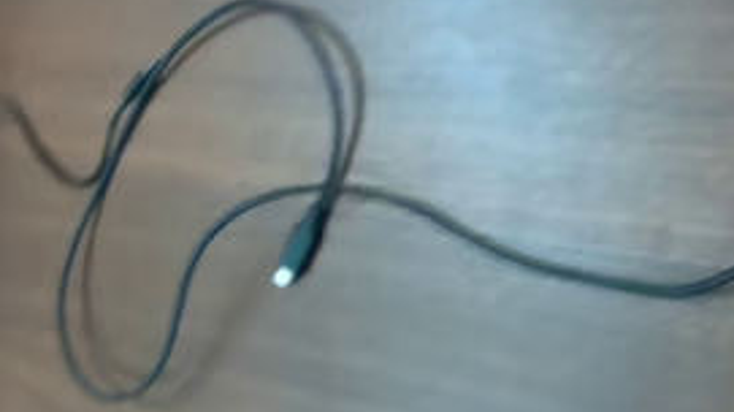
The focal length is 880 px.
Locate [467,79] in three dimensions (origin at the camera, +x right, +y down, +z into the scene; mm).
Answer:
(42, -51, 355)

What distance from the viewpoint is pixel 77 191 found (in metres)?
0.52

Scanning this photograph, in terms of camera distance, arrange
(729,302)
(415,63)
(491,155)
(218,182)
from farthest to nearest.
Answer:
(218,182), (415,63), (491,155), (729,302)

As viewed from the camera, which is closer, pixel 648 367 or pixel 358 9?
pixel 648 367

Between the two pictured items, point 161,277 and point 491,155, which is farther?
point 161,277

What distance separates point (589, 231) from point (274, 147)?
167 millimetres

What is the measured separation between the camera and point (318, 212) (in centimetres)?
40.2

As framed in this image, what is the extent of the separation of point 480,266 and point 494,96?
0.07m

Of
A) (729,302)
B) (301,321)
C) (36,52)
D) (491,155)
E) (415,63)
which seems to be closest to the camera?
(729,302)

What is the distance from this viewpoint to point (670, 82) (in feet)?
0.98

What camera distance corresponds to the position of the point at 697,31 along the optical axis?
29.3cm

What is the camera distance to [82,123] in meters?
0.52

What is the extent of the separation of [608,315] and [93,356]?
1.016 ft

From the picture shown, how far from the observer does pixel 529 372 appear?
0.33 m

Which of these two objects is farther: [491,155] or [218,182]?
[218,182]

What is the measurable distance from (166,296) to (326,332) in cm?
11.0

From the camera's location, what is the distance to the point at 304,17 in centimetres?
41.3

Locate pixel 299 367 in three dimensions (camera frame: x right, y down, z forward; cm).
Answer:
(-2.9, 7.4, 40.9)

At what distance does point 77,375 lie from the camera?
1.692 ft

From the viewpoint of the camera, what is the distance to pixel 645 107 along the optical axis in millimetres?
305

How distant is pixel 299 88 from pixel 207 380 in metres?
0.15

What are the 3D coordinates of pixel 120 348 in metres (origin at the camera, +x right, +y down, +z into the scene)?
(-0.129, 0.076, 0.492)

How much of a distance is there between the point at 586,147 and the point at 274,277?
168 mm
